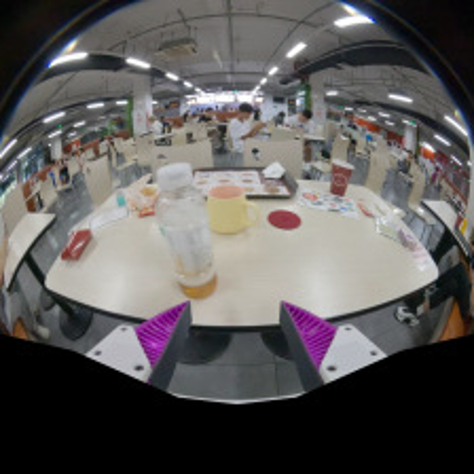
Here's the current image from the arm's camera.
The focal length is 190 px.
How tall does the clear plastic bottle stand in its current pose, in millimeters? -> 206
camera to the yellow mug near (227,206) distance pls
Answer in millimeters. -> 385
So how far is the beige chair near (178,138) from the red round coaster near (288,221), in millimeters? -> 3393
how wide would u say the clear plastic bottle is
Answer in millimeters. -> 54
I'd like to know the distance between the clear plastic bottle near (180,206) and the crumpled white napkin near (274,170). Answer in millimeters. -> 606
